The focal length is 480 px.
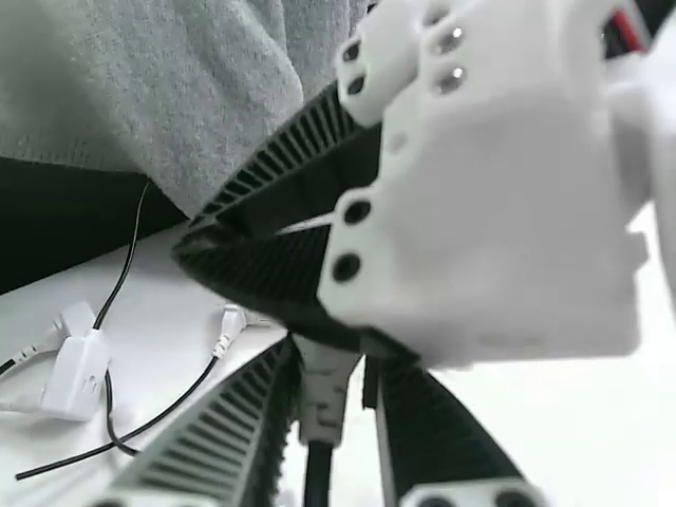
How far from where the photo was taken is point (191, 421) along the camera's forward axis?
9.3 centimetres

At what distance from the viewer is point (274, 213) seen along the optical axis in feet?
0.427

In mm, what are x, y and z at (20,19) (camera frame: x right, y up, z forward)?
(-190, 141, 293)

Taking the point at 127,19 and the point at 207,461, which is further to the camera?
the point at 127,19

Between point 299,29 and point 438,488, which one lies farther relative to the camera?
point 299,29

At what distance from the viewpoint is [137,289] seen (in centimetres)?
37.0

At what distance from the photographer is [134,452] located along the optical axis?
0.265m

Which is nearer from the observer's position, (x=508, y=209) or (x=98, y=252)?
(x=508, y=209)

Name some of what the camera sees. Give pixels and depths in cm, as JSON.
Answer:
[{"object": "white plug", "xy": [321, 407], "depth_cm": 11.7}]

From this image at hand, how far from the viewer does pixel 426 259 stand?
86 millimetres

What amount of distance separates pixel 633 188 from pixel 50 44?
342 mm

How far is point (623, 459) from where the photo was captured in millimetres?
252

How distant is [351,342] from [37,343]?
0.311 metres

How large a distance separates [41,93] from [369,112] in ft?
1.013

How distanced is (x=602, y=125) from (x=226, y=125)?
1.049 feet

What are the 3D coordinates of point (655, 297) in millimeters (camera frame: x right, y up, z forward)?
(233, -34, 343)

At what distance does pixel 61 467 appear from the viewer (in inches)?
10.38

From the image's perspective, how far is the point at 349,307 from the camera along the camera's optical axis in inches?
3.50
